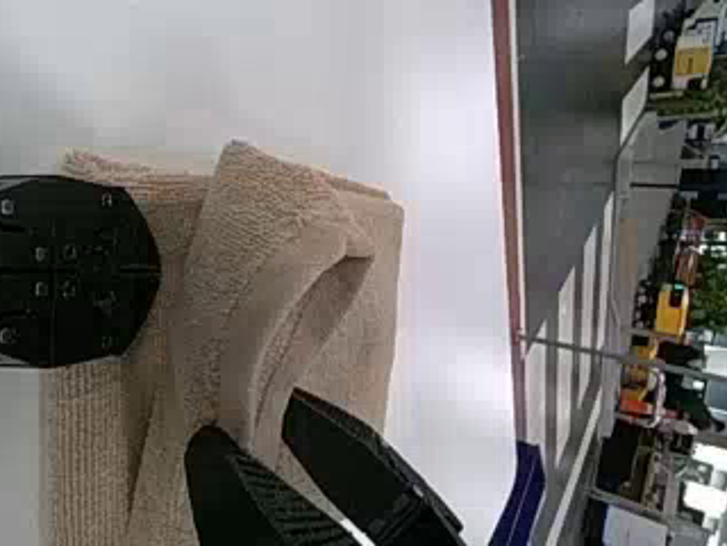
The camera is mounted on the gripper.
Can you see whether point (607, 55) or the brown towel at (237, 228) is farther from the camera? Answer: Point (607, 55)
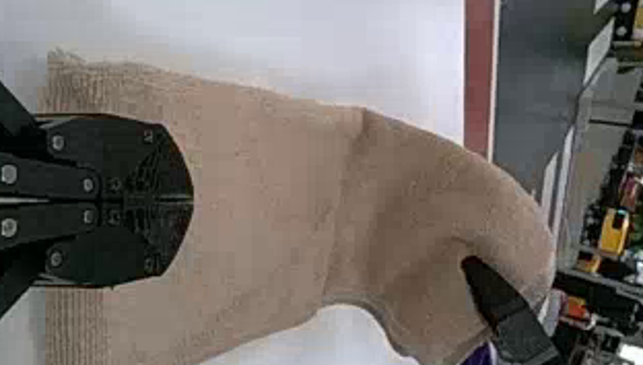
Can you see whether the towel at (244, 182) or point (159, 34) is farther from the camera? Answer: The towel at (244, 182)
